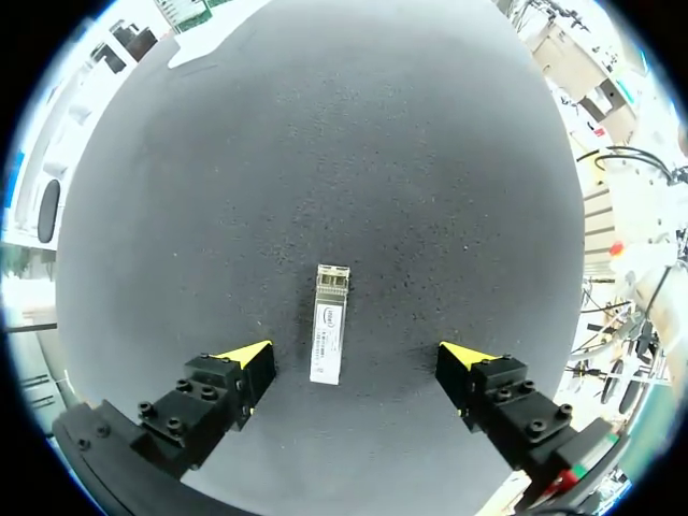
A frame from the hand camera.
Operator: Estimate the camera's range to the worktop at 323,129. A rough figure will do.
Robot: 11cm
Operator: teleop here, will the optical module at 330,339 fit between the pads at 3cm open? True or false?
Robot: True
